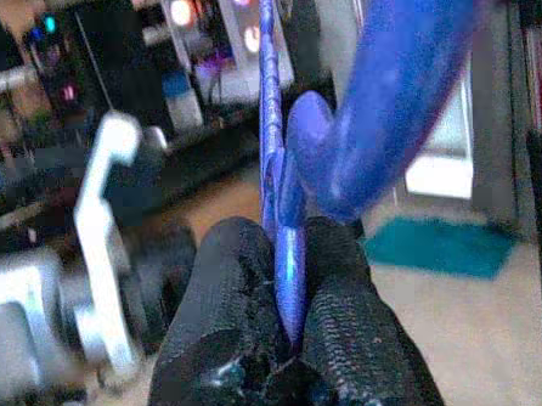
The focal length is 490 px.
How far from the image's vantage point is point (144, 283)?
22.0 centimetres

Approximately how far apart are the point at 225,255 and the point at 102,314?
0.159m

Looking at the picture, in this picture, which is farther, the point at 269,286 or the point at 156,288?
the point at 156,288

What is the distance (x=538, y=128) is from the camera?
2.069ft

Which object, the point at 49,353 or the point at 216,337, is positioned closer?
the point at 216,337

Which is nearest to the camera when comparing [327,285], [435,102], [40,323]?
[435,102]

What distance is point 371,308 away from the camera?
6.7 centimetres

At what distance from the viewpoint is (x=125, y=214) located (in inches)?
8.60

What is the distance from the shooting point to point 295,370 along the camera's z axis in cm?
6.2

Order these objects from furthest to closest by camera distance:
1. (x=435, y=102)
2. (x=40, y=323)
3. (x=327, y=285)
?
(x=40, y=323) > (x=327, y=285) > (x=435, y=102)

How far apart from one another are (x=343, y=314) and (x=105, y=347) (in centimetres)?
18.0

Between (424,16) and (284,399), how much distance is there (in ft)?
0.147

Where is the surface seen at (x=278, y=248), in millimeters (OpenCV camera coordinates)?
(1, 7, 73)

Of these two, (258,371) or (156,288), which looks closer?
(258,371)

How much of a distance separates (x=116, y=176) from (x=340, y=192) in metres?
0.175

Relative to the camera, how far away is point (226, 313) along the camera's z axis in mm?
64

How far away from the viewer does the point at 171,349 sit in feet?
0.207

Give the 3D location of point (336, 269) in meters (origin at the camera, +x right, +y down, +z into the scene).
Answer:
(0.009, 0.010, 0.073)

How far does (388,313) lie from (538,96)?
0.642 m

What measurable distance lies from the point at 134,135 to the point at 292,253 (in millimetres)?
153

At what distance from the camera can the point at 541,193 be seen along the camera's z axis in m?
0.654

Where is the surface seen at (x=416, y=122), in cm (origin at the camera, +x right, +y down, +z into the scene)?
(1.3, -0.7, 4.5)

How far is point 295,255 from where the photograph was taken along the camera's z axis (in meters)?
0.071
